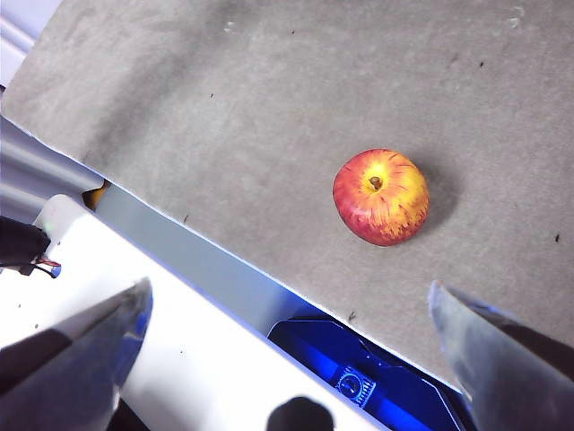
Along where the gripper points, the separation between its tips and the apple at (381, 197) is 159 millimeters.
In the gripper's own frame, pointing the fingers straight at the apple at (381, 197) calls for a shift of 63 millimeters right and 21 millimeters down.
